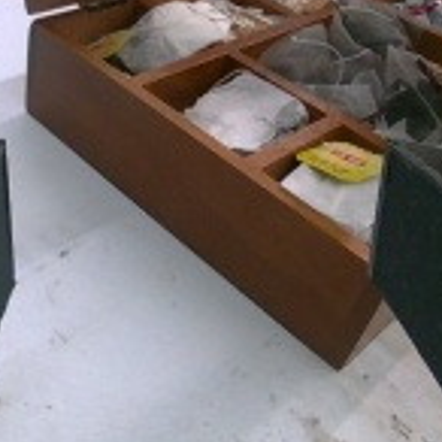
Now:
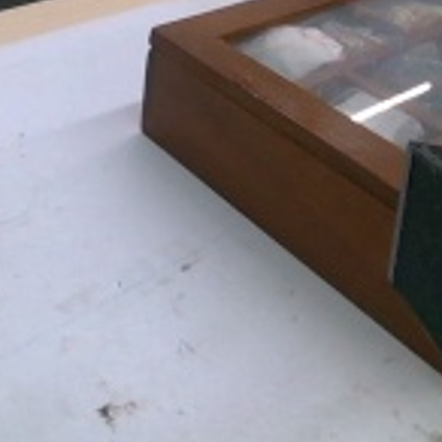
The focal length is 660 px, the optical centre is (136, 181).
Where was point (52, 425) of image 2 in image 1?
out of view
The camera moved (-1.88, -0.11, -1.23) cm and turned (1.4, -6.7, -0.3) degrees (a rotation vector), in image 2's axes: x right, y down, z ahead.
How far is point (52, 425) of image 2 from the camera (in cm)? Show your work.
Same point in image 1: out of view, so can't triangulate
Estimated depth: about 22.0 cm
